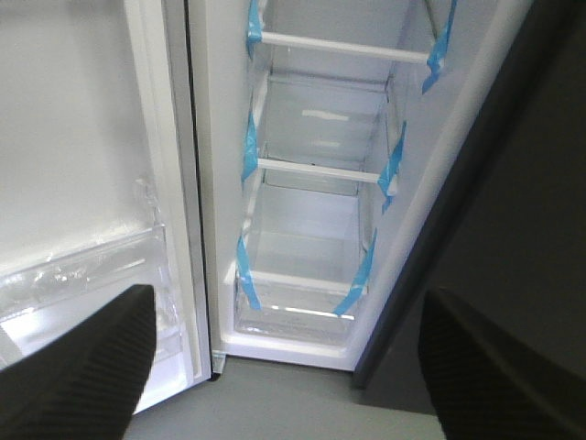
How far does the camera sit from the point at 169,229, in millimetres? 630
Judging from the image, how far is the point at 52,398 from the point at 176,152, in millimetres? 518
Has the point at 550,25 got more than 700 millimetres of space between it and the camera? Answer yes or no. no
Depth to the point at 74,94, please. Measure in millimetres. 481
Depth to the point at 282,63, please. Measure in millimetres. 1086
The point at 469,27 and the point at 550,25: distance, in millimetres? 146
What's the depth of the point at 469,27 in this frame, in millimetres? 601
